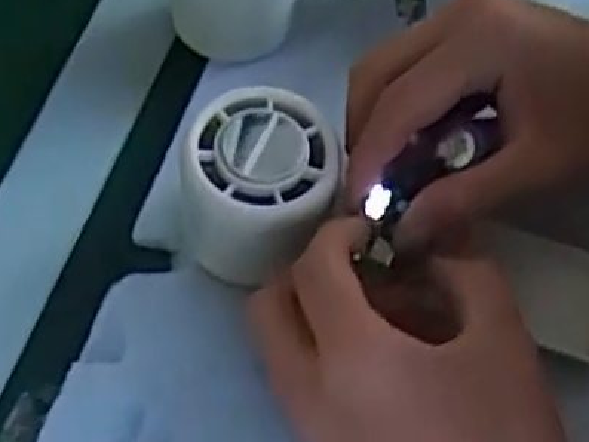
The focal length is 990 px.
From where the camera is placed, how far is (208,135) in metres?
0.350

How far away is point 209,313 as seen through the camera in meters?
0.372

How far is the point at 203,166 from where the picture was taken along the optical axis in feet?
1.142

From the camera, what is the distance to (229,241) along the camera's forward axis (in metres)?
0.356

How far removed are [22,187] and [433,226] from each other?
0.181 metres

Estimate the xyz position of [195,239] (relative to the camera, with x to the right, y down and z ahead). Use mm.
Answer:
(-38, 7, 377)

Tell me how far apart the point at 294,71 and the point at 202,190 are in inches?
4.18

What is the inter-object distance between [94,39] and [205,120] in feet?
0.425

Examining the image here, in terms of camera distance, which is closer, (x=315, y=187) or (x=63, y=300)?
(x=315, y=187)

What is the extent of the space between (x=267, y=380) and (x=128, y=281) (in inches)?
2.60

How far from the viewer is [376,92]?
1.133ft

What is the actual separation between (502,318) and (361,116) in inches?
3.49

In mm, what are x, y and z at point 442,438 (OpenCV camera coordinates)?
(42, 61, 278)

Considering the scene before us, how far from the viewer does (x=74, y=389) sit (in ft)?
1.180

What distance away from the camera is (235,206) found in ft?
1.119

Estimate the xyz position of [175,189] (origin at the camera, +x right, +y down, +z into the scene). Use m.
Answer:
(-0.048, -0.013, 0.397)

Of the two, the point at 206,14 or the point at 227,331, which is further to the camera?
the point at 206,14

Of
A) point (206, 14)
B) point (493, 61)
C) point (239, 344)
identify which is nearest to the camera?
point (493, 61)

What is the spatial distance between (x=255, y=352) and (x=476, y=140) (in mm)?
111

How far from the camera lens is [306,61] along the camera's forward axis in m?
0.437

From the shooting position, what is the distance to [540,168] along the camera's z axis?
0.336m

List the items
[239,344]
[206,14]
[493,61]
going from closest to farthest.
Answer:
1. [493,61]
2. [239,344]
3. [206,14]
